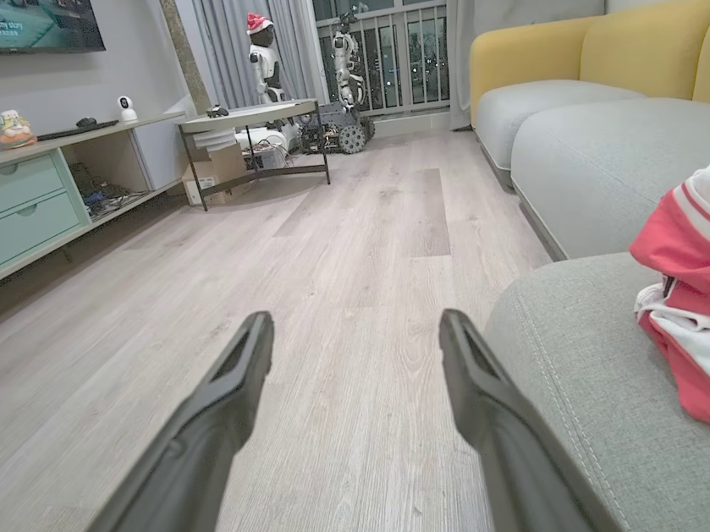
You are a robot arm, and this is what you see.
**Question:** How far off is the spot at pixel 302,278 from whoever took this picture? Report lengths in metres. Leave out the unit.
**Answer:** 1.38

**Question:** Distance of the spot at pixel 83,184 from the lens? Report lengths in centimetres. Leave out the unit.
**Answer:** 207

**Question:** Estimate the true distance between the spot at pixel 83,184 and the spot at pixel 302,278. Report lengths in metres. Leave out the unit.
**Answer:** 1.44

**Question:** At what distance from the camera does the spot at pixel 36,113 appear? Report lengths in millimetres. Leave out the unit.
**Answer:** 1917

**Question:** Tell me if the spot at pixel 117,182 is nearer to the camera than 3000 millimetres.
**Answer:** Yes.

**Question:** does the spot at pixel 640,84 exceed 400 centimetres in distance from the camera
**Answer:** No.

